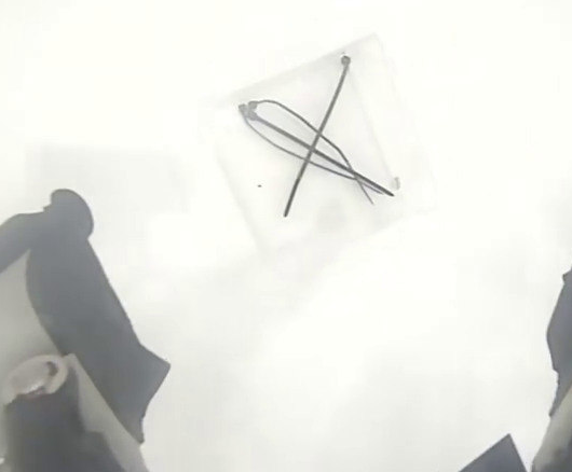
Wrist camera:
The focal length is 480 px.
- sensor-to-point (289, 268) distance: 28.1 cm
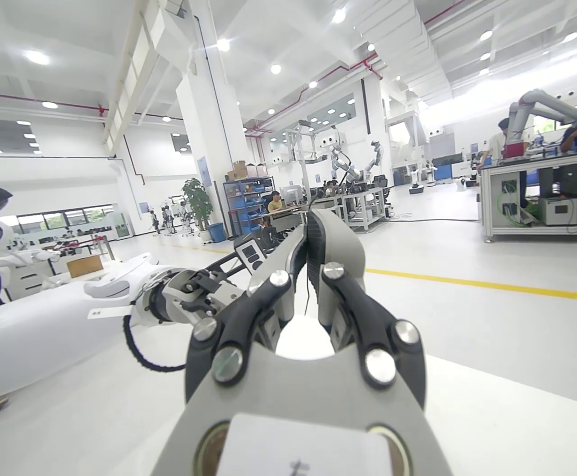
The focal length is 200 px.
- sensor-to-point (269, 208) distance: 462.3 cm
